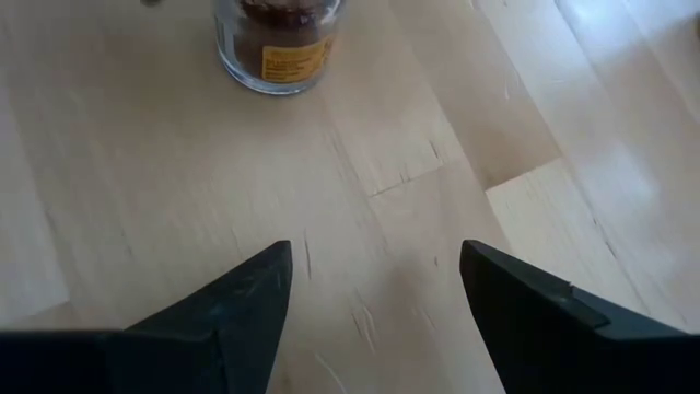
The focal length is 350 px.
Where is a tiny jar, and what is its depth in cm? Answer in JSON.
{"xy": [276, 33], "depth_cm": 10.4}
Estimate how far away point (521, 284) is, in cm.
7.3
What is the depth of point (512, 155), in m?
0.150
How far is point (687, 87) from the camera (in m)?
0.185
